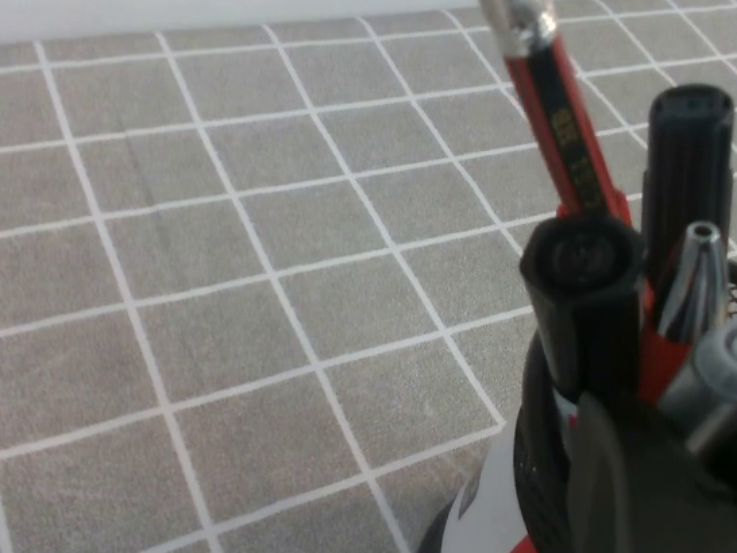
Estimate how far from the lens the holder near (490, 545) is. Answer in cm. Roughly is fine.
about 17 centimetres

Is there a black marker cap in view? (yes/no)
yes

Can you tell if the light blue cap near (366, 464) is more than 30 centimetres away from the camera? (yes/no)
I can't see the light blue cap here.

